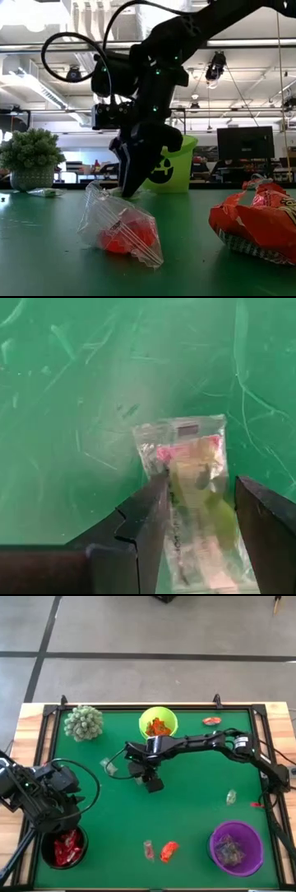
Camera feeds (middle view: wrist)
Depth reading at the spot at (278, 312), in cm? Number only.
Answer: 10.8
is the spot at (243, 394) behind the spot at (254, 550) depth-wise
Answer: Yes.
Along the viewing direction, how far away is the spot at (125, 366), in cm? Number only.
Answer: 11.6
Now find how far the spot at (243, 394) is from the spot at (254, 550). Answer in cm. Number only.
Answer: 6.3
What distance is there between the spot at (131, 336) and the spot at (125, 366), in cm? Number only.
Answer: 1.3
